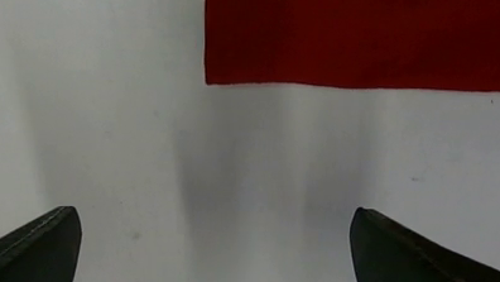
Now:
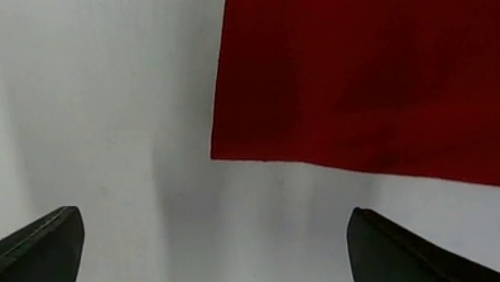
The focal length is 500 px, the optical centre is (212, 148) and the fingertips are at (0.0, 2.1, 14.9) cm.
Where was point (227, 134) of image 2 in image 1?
[220, 58]
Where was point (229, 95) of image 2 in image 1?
[219, 18]
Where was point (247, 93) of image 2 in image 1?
[236, 15]
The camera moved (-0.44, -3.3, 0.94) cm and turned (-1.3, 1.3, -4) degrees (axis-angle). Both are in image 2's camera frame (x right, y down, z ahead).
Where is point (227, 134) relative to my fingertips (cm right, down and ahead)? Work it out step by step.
Same point in image 1: (220, 58)
Lens distortion: small
Corrected for the turn = (220, 58) rotated by (1.3, -1.3, 4) degrees = (215, 47)
Disparity in y = 47 - 134 = -87 px
Pixels from centre = 47 - 148 = -101 px
Depth = (focal length * move down - pixels from centre * move ahead) / disparity = (500 * (-3.3) - (-101) * 0.94) / (-87) = (-1650 - (-94.94)) / (-87) = -1555.06 / (-87) = 17.9 cm
Right of the camera = (x - centre x) * depth / focal length = (227 - 212) * 17.9 / 500 = 0.5 cm
Down from the camera = (y - centre y) * depth / focal length = (134 - 148) * 17.9 / 500 = -0.5 cm
From the fingertips = (right, down, depth) - fingertips = (0.5, -0.5, 17.9) - (0.0, 2.1, 14.9) = (0.5, -2.6, 3.0) cm
Between the fingers? no
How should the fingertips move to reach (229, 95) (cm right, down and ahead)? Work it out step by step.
Same point in image 1: (219, 18)
Lens distortion: small
Corrected for the turn = (219, 18) rotated by (1.3, -1.3, 4) degrees = (217, 6)
Disparity in y = 6 - 95 = -89 px
Pixels from centre = 6 - 148 = -142 px
Depth = (focal length * move down - pixels from centre * move ahead) / disparity = (500 * (-3.3) - (-142) * 0.94) / (-89) = (-1650 - (-133.48)) / (-89) = -1516.52 / (-89) = 17.0 cm
Right of the camera = (x - centre x) * depth / focal length = (229 - 212) * 17.0 / 500 = 0.6 cm
Down from the camera = (y - centre y) * depth / focal length = (95 - 148) * 17.0 / 500 = -1.8 cm
From the fingertips = (right, down, depth) - fingertips = (0.6, -1.8, 17.0) - (0.0, 2.1, 14.9) = (0.6, -3.9, 2.1) cm
Between the fingers? no
